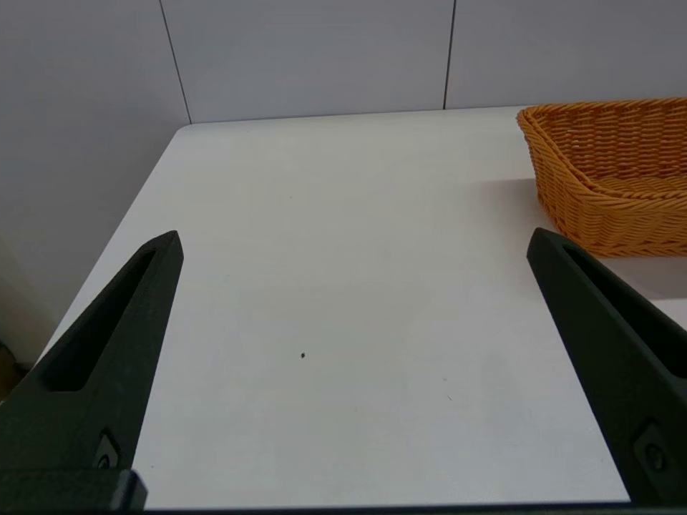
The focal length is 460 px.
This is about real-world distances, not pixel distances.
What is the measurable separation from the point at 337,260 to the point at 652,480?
14.93 inches

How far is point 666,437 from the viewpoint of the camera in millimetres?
75

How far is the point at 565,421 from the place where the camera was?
0.317 metres

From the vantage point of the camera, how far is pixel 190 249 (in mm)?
468

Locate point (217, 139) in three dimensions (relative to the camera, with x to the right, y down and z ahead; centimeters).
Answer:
(-18.0, -16.9, 65.5)

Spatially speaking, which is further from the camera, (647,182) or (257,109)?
(257,109)

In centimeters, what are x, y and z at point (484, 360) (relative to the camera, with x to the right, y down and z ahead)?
(10.8, 8.0, 35.7)

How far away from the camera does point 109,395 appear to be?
7.5 cm

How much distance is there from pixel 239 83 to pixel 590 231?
500 millimetres

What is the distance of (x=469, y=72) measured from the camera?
67.4 cm

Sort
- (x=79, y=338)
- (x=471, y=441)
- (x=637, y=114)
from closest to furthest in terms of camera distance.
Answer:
(x=79, y=338) → (x=471, y=441) → (x=637, y=114)

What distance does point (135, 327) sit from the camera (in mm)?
86

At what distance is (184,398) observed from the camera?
0.335 meters

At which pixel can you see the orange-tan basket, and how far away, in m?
(650, 179), 0.530 m

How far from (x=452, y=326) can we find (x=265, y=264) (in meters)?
0.185

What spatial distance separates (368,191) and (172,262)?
44.6 cm

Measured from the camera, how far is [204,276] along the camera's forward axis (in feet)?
1.432

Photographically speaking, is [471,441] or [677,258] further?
[677,258]
